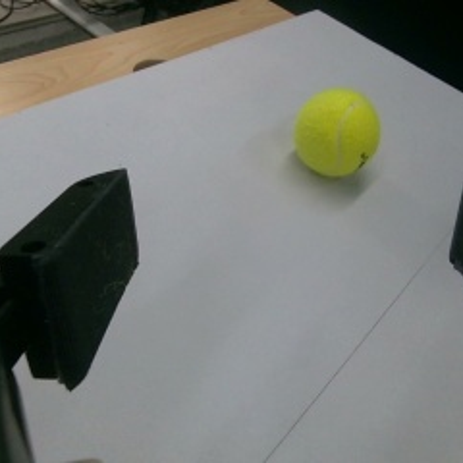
The breadth of the tennis ball is about 61 millimeters.
The tennis ball sits 297 millimeters from the camera.
